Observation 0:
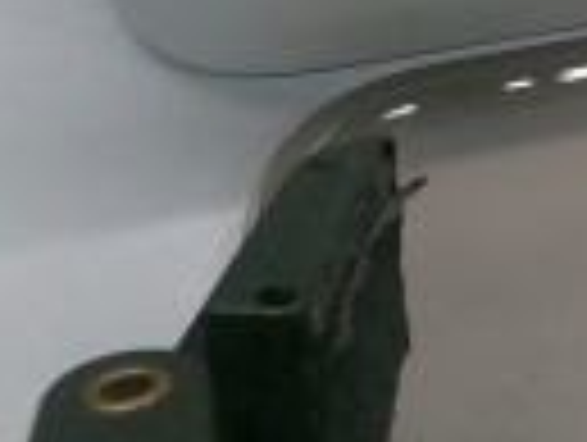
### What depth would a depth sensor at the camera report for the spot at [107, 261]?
That's 0.166 m.

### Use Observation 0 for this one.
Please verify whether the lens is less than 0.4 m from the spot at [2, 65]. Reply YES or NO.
YES

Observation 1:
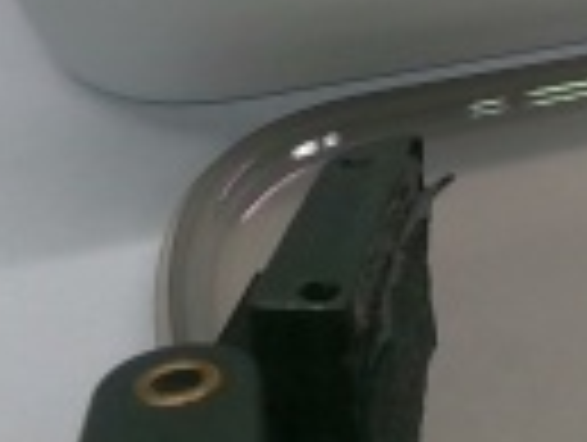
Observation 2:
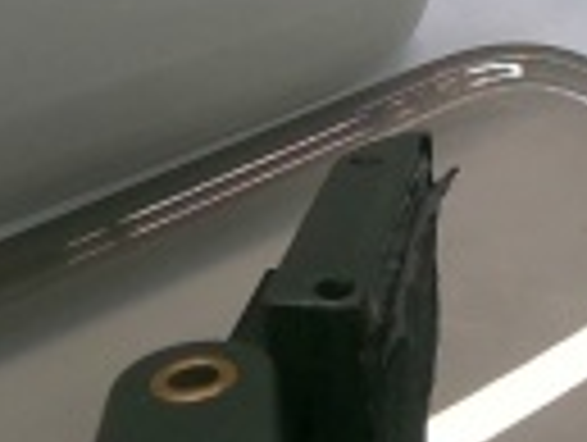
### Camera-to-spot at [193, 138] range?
It's about 0.191 m away.

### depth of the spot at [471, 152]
Approximately 0.199 m.

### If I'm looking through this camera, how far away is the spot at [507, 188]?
It's roughly 0.195 m from the lens.

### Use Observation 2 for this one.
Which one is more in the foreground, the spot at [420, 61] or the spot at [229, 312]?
It looks like the spot at [229, 312] is nearer.

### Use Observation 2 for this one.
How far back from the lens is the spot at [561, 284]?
It's 0.182 m away.

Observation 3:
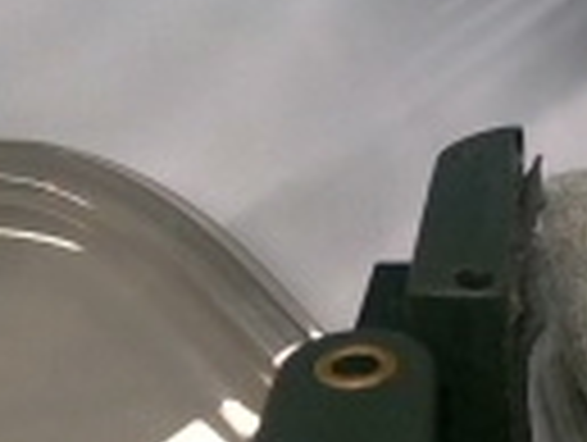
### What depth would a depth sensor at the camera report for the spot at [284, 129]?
Depth: 0.131 m.

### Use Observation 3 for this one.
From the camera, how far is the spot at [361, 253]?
Its depth is about 0.123 m.

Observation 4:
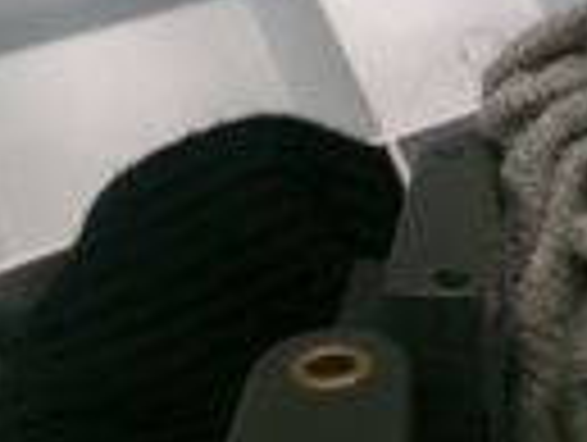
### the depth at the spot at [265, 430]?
Approximately 0.066 m.

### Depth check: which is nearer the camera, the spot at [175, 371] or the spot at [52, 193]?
I'd say the spot at [175, 371].

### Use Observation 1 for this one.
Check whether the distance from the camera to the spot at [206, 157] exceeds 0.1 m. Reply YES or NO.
YES

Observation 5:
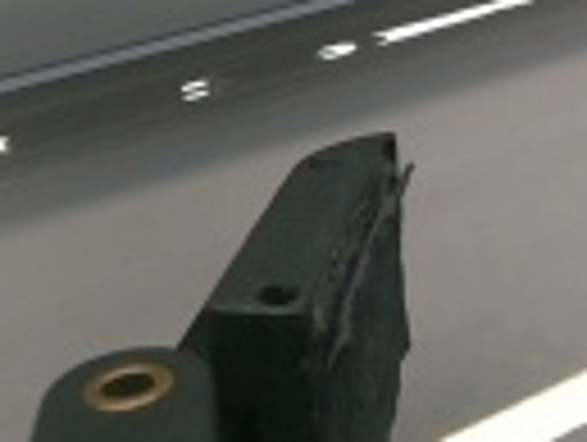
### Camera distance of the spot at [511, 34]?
0.156 m from the camera.

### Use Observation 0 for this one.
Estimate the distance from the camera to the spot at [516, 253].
The camera is 0.159 m from the spot at [516, 253].

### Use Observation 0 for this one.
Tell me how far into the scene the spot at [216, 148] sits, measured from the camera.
It's roughly 0.178 m from the lens.

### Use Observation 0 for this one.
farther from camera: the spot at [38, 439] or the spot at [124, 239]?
the spot at [124, 239]

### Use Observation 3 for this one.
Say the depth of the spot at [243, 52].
I'd estimate 0.136 m.

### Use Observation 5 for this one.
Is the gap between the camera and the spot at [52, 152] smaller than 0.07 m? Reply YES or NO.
NO

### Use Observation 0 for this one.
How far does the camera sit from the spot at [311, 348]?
0.073 m, roughly.

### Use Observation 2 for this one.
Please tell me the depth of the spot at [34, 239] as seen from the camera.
Approximately 0.181 m.

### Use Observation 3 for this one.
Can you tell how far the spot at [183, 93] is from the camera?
Roughly 0.133 m from the viewpoint.

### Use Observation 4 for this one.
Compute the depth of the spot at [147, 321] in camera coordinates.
Depth: 0.126 m.

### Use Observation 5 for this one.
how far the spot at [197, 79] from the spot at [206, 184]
Roughly 0.018 m in a straight line.

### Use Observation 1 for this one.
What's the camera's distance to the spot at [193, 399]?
The depth is 0.070 m.

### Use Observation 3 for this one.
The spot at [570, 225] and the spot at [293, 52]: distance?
Estimated: 0.051 m.

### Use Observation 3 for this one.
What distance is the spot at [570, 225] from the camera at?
The depth is 0.100 m.

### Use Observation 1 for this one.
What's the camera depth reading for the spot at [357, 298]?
Depth: 0.075 m.

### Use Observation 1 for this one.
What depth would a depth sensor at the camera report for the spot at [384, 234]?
It's roughly 0.085 m from the lens.

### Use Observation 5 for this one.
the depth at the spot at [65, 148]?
It's 0.147 m away.

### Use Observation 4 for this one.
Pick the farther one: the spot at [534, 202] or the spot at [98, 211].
Farther: the spot at [98, 211]

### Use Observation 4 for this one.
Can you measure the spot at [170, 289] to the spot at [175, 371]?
About 0.010 m, straight-line.

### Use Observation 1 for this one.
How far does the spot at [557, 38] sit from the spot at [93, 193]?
Roughly 0.089 m in a straight line.

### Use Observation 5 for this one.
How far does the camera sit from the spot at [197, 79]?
About 0.151 m.

